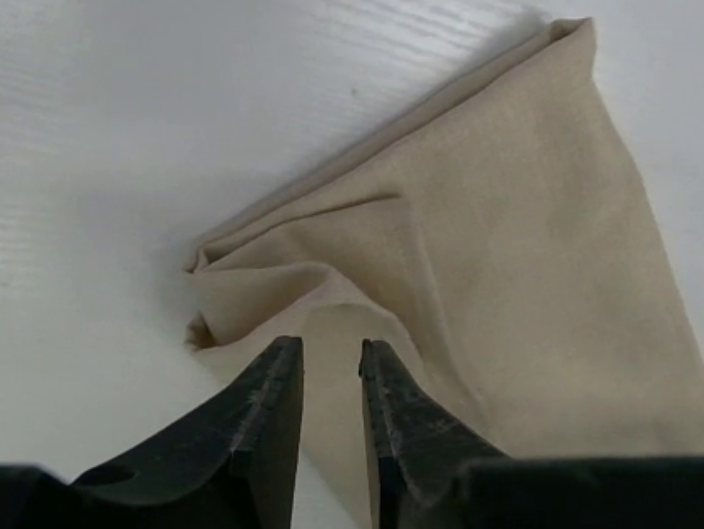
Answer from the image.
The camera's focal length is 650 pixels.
depth of the spot at (698, 443) relative to the spot at (294, 269), how much more
Round it. Use a full sentence. Relative to the spot at (294, 269), the spot at (698, 443) is further back by 11 centimeters.
Depth ordering question: the spot at (297, 367) in front of the spot at (543, 34) relative to the camera? yes
please estimate depth for the spot at (689, 387)
Round it. Use a full sentence. Looking through the camera, the spot at (689, 387) is about 32 centimeters away.
The spot at (539, 109) is less than 10 centimeters from camera, true? no
From the camera, how far is the spot at (10, 416)? Round it. Use a full sentence. Along the camera's viewing axis, the spot at (10, 416) is 23 centimeters out.
Taking depth into account, what's the distance between the spot at (539, 109) and the spot at (297, 367)? Round it. Use a full sentence. The segment joining the spot at (539, 109) and the spot at (297, 367) has a length of 15 centimeters.
